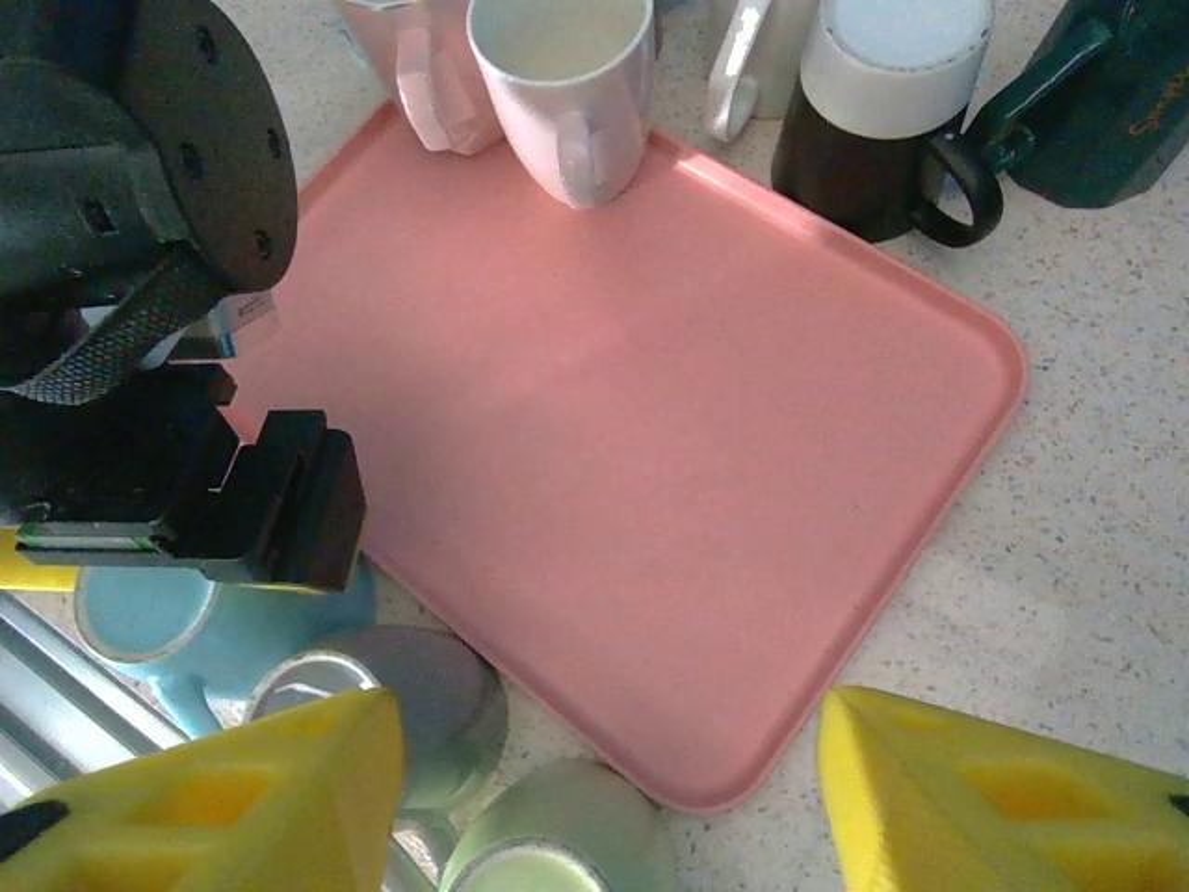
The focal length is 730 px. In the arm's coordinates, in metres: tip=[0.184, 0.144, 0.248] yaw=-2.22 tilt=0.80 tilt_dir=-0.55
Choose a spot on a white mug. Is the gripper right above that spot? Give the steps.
White mug: pixel (580, 119)
Where the gripper would land: (666, 712)
Error right in the picture: about -0.024 m
Error up in the picture: about 0.238 m
Picture right, in the arm's axes = (cos(yaw), sin(yaw)) = (cos(-2.22), sin(-2.22)) = (-0.605, -0.797)
Picture up, in the arm's axes = (-sin(yaw), cos(yaw)) = (0.797, -0.605)
Move = error right * picture right + error up * picture up = -0.024 * (-0.605, -0.797) + 0.238 * (0.797, -0.605) = (0.204, -0.125) m
Target = tip + move = (0.184, 0.144) + (0.204, -0.125) = (0.388, 0.019) m
Length of the move = sqrt(0.204^2 + (-0.125)^2) = 0.239 m
Lined up (within 0.02 m)? 0.239 >= 0.02, so no
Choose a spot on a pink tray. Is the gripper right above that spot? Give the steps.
Pink tray: pixel (671, 426)
Where the gripper would land: (666, 712)
Error right in the picture: about 0.007 m
Error up in the picture: about 0.131 m
Picture right, in the arm's axes = (cos(yaw), sin(yaw)) = (cos(-2.22), sin(-2.22)) = (-0.605, -0.797)
Picture up, in the arm's axes = (-sin(yaw), cos(yaw)) = (0.797, -0.605)
Move = error right * picture right + error up * picture up = 0.007 * (-0.605, -0.797) + 0.131 * (0.797, -0.605) = (0.100, -0.085) m
Target = tip + move = (0.184, 0.144) + (0.100, -0.085) = (0.284, 0.059) m
Length of the move = sqrt(0.100^2 + (-0.085)^2) = 0.131 m
Lined up (within 0.02 m)? 0.131 >= 0.02, so no
